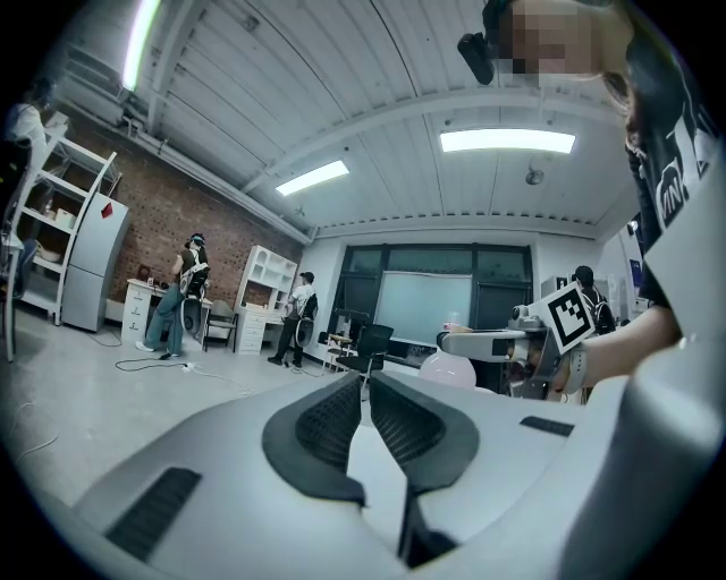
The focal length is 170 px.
The estimated depth of the point at (311, 139) from the camera is 1.56 m.
In the real scene, the point at (331, 297) and the point at (345, 266) are separated by 0.74 m, point to point.
Seen from the camera, the point at (276, 304) lies at a depth of 3.37 m.
Comparing how far the point at (331, 297) and the point at (466, 143) are from the camera, the farther is the point at (331, 297).
A string stretched from the point at (311, 139) to the point at (416, 152) would measure 1.22 m.
Of the point at (345, 266) and the point at (416, 152), the shallower in depth is the point at (416, 152).
In camera coordinates, the point at (390, 228) has a depth of 2.97 m.
